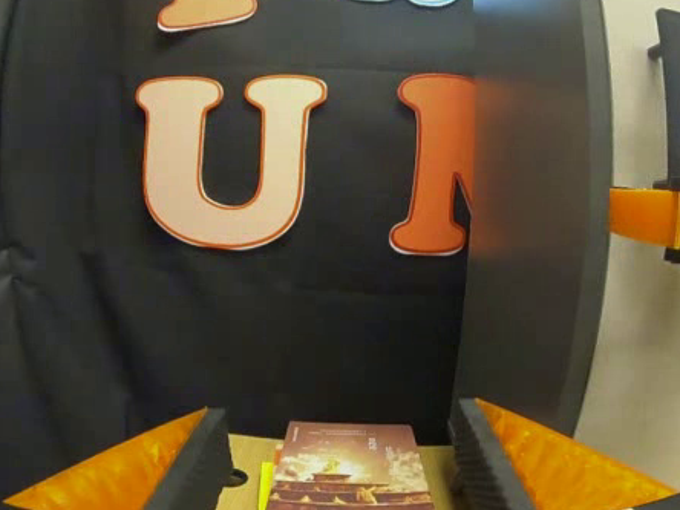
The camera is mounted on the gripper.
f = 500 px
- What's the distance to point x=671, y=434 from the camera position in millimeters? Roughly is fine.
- 289 mm
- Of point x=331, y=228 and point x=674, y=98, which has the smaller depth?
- point x=674, y=98
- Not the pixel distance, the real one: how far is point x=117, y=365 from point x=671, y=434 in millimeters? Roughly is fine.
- 830 mm
